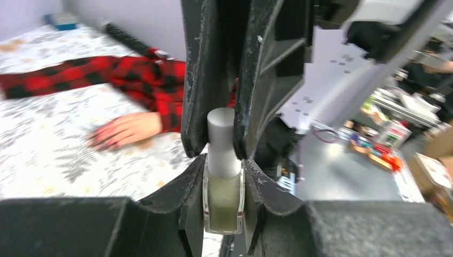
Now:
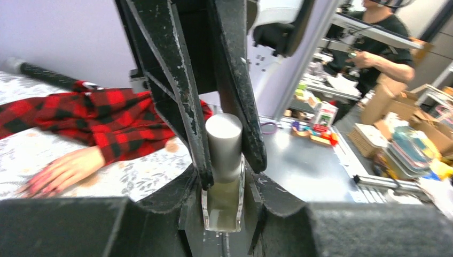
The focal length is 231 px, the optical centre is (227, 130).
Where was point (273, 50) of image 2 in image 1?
[365, 52]
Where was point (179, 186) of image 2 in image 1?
on the gripper
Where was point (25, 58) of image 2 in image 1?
[111, 19]
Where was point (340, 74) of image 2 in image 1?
[417, 94]
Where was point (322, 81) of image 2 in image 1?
[394, 98]
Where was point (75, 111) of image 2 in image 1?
[143, 76]
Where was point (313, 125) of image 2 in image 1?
[375, 143]
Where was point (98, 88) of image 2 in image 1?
[168, 58]
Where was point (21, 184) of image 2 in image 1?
[90, 131]
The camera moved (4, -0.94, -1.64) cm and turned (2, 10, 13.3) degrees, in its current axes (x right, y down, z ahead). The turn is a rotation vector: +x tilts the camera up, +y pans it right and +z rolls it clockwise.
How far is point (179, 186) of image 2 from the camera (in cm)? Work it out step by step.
Same point in image 1: it moves with the camera, so can't triangulate
Depth ≈ 9.1 cm
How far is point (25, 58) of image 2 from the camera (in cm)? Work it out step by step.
Same point in image 1: (111, 19)
Lens distortion: small
Corrected for the turn = (111, 19) rotated by (-2, -10, -13.3) degrees = (32, 53)
Parallax in x = 32 - 25 = 7 px, too small to triangulate
Depth ≈ 72.3 cm
